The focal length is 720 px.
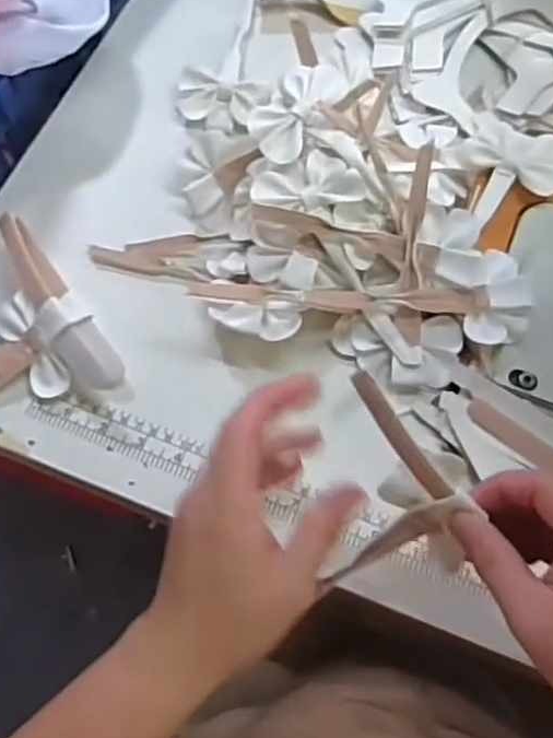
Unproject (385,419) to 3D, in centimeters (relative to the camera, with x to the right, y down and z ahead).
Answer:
(5.1, 2.4, 33.8)

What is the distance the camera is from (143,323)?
46.7cm

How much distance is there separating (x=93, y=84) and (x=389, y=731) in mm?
495

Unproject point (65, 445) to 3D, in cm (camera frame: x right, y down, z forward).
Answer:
(-13.1, 4.7, 44.2)

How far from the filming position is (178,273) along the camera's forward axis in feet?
1.591

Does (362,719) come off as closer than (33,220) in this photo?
Yes

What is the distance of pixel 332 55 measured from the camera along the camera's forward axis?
50.7 cm

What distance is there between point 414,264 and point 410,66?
18.6 cm

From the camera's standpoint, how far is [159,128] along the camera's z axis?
1.773ft

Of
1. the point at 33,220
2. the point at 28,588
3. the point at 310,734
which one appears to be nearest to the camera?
the point at 310,734

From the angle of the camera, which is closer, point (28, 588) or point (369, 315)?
point (369, 315)

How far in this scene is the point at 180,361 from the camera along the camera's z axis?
1.513 feet

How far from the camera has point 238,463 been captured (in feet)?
1.050

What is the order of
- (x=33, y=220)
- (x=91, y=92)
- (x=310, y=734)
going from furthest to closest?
1. (x=91, y=92)
2. (x=33, y=220)
3. (x=310, y=734)

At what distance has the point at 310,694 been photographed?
43.3cm

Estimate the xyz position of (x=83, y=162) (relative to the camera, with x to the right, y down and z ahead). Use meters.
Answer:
(-0.143, -0.153, 0.529)

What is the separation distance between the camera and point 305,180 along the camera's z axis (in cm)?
44.9

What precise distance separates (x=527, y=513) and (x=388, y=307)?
0.174 metres

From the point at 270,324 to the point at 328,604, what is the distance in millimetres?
215

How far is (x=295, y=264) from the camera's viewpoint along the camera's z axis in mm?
451

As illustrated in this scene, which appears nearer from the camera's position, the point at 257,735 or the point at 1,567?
the point at 257,735

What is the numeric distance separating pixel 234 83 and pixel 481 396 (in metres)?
0.296

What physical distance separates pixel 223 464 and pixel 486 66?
0.420 meters
